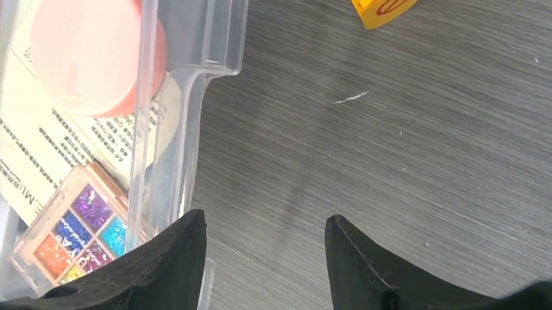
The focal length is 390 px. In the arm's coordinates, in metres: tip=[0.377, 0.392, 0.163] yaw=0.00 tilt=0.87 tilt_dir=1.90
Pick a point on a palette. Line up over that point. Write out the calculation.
Palette: pixel (72, 239)
Spot straight below the gripper: (338, 187)
Offset right in the picture ~ -0.096 m
Offset up in the picture ~ -0.014 m
Picture right, in the arm's axes = (cos(yaw), sin(yaw)) = (cos(0.00), sin(0.00)) = (1.000, 0.000)
Picture up, in the arm's axes = (-sin(yaw), cos(yaw)) = (0.000, 1.000)
Move = offset right * picture right + offset up * picture up = -0.096 * (1.000, 0.000) + (-0.014) * (0.000, 1.000) = (-0.096, -0.014) m
New position = tip + move = (0.377, 0.392) + (-0.096, -0.014) = (0.281, 0.378) m
Distance to move = sqrt((-0.096)**2 + (-0.014)**2) = 0.097 m
Lined up before the move (within 0.02 m)? 0.097 >= 0.02, so no
